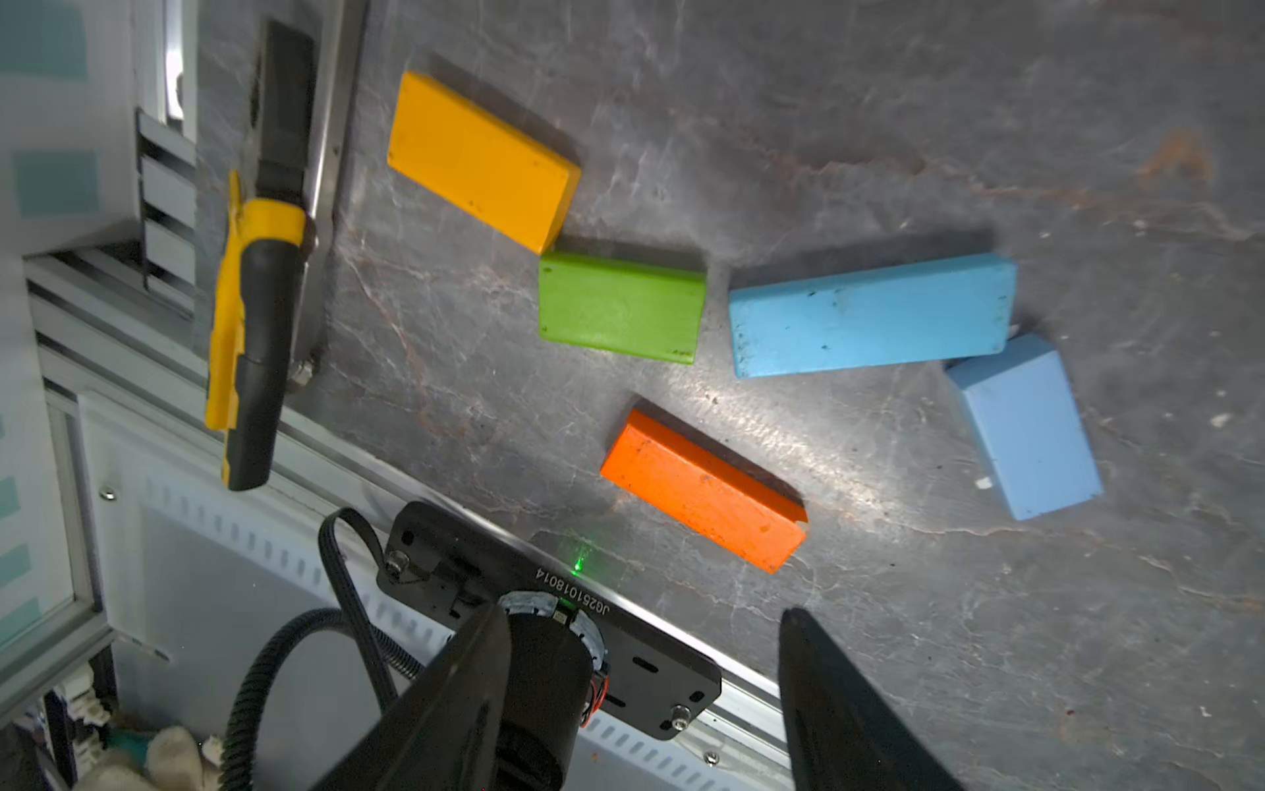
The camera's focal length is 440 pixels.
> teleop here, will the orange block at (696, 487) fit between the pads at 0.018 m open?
No.
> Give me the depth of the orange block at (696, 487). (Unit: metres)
0.187 m.
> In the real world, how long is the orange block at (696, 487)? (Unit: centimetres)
8.9 cm.
